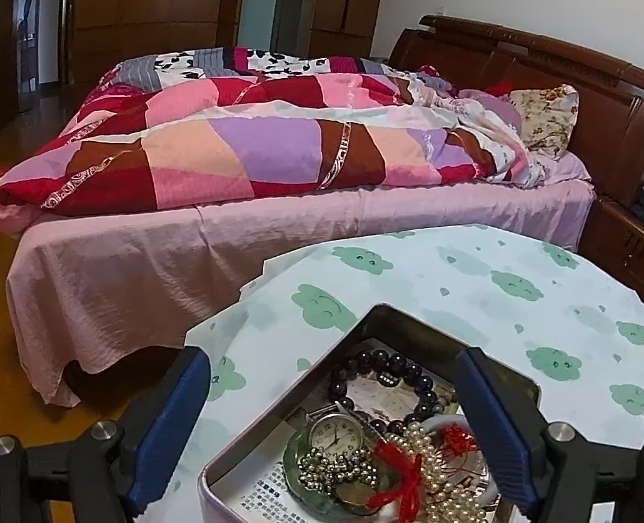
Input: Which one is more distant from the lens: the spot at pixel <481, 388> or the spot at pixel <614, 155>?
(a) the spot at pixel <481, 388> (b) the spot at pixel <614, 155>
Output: (b)
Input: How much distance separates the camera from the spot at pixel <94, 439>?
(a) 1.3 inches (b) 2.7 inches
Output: (b)
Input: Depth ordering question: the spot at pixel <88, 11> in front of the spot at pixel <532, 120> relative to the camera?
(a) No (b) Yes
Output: (a)
